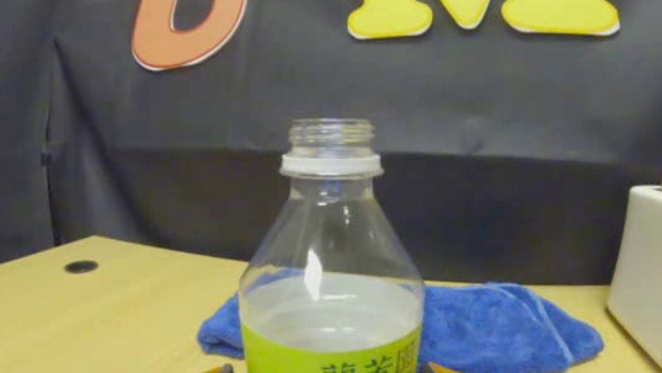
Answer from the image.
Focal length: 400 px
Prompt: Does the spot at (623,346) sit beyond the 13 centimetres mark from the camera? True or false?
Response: true

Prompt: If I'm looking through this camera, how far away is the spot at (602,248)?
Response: 39.7 centimetres

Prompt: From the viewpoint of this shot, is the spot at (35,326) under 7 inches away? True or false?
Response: false

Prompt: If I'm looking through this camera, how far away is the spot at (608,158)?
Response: 36.6 centimetres

